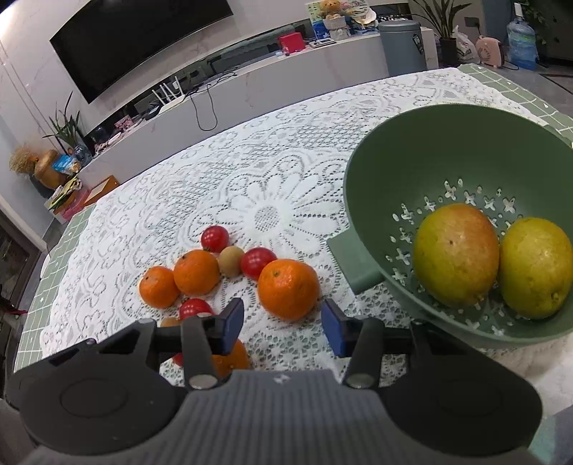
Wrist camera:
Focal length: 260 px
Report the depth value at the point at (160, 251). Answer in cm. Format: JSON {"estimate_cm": 32.0}
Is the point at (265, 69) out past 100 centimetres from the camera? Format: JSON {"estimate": true}
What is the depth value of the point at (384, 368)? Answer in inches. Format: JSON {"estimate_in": 6.0}
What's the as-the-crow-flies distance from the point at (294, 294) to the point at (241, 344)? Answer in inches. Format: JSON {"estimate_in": 2.2}
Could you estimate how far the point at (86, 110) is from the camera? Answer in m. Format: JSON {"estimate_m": 1.512}
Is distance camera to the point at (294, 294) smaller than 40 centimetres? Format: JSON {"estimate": true}
